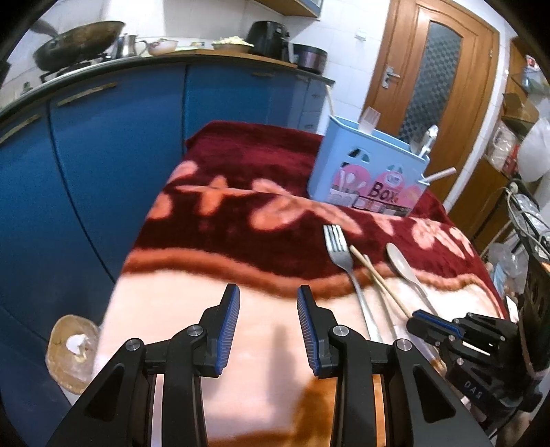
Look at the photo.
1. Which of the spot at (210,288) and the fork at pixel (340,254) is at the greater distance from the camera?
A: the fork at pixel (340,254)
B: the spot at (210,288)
A
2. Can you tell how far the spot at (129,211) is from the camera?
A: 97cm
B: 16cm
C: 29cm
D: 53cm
D
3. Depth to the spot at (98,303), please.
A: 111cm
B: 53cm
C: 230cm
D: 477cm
B
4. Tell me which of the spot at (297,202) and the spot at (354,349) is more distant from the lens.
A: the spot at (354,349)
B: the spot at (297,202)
B
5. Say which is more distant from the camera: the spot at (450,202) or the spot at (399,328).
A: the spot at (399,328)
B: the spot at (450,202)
B
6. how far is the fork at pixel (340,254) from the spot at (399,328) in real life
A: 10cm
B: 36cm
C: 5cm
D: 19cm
A
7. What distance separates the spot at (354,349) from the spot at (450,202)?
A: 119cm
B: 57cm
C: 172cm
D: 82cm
C
